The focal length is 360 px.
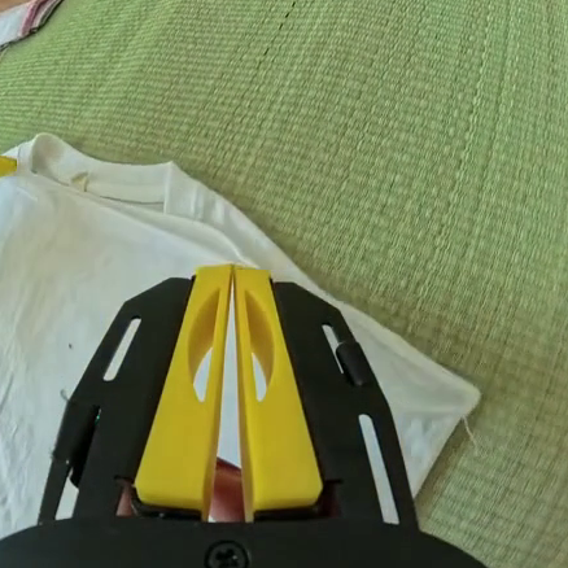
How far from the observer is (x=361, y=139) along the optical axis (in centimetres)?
23.3

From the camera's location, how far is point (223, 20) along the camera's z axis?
286 mm

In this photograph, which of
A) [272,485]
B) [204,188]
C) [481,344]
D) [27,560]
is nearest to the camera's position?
[27,560]

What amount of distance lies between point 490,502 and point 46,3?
754 mm

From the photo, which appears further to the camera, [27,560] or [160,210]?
[160,210]

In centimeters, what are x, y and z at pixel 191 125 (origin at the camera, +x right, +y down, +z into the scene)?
(-7.2, -12.7, 26.8)

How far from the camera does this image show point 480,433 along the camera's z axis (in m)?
0.180

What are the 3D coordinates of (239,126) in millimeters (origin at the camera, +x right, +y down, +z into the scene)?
(-31, -118, 256)

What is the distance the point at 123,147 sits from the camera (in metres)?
0.280

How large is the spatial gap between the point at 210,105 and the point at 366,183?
141mm

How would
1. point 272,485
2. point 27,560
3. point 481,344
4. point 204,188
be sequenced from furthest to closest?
point 204,188, point 481,344, point 272,485, point 27,560

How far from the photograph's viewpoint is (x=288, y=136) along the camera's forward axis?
244 millimetres

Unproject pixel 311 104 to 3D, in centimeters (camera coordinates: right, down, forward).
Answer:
(2.3, -12.8, 24.4)

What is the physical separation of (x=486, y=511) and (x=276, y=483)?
0.184 m

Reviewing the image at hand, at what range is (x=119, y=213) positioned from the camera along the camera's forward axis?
10.00 inches

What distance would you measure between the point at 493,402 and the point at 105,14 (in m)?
0.540

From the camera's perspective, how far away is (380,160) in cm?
22.7

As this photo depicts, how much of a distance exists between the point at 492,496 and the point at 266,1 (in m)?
0.415

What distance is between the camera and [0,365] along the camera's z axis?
0.829 ft

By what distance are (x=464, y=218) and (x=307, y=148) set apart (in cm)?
11.1

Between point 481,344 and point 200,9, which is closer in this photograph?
point 481,344

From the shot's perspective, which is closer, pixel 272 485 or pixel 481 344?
pixel 272 485

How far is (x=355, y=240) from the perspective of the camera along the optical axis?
0.723 feet
